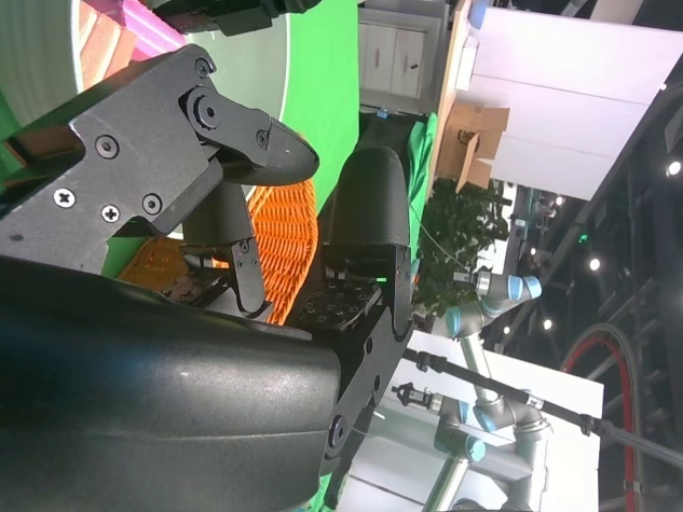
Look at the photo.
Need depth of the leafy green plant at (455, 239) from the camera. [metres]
Depth: 4.33 m.
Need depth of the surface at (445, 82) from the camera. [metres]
Depth: 1.91 m.
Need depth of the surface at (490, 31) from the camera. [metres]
Depth: 2.10 m.
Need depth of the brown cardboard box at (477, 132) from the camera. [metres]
Depth: 2.23 m.
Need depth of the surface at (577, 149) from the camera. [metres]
Depth: 2.43 m.
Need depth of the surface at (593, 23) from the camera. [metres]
Depth: 1.94 m.
